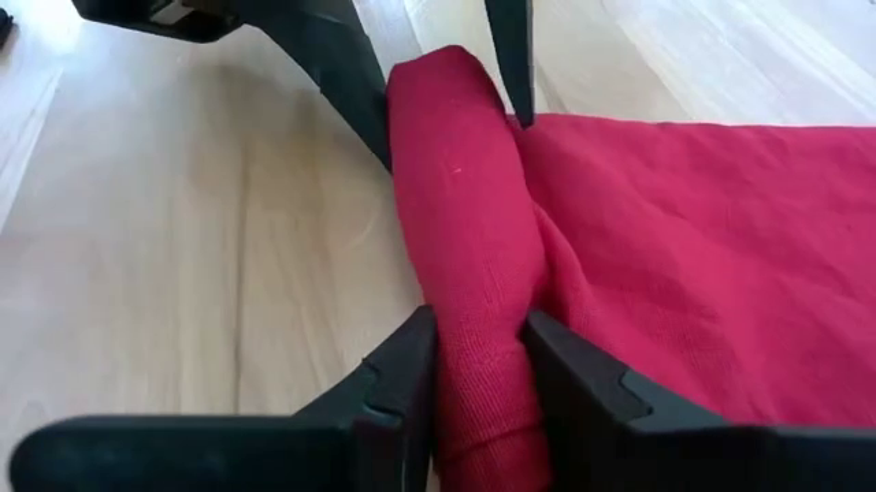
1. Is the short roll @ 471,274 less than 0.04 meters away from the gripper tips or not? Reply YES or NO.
YES
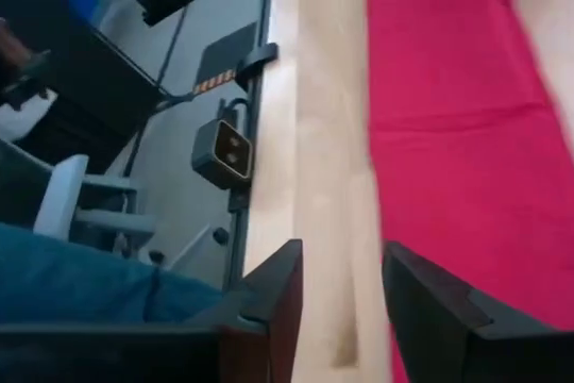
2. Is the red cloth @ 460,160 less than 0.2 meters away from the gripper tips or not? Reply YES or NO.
YES
